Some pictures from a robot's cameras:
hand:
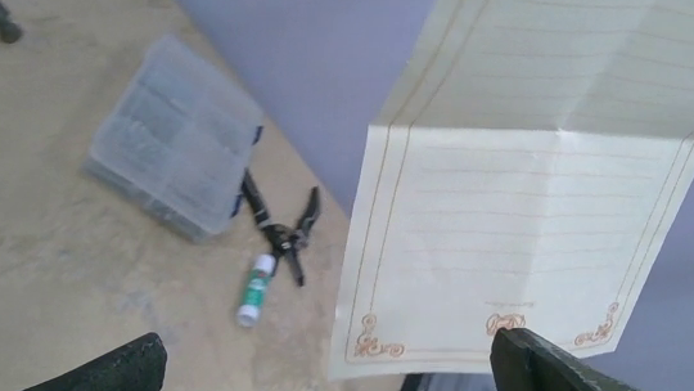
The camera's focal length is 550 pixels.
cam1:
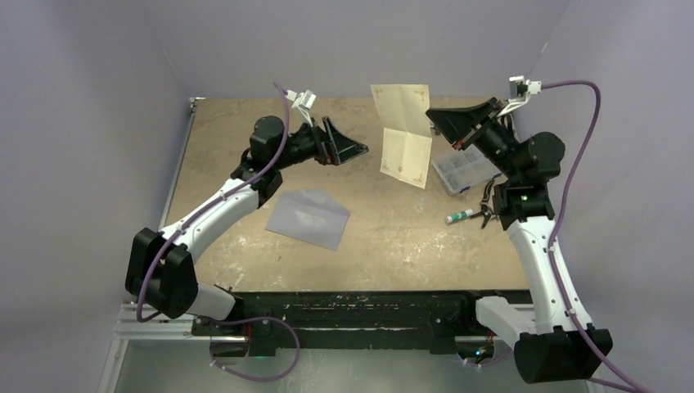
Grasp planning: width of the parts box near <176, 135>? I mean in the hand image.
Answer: 13.2 cm
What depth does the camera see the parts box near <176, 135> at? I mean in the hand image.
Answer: 53.1 cm
